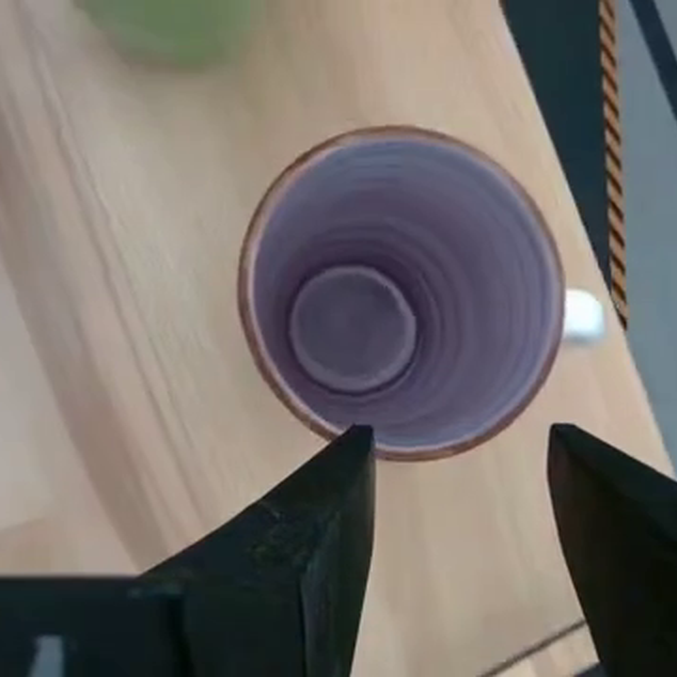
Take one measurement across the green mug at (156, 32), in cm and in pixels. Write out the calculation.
Actual size: about 8.4 cm
Opposite edges: (106, 32), (243, 32)
Apparent size = 243 - 106 = 137 px
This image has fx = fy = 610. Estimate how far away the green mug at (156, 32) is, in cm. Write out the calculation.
Distance = focal length * actual size / apparent size = 610 * 8.4 / 137 = 37.4 cm
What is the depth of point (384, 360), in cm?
25.8
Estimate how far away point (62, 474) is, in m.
0.351
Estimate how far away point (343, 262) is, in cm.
25.1
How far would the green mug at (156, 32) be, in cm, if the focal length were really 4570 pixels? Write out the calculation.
Distance = focal length * actual size / apparent size = 4570 * 8.4 / 137 = 280.2 cm
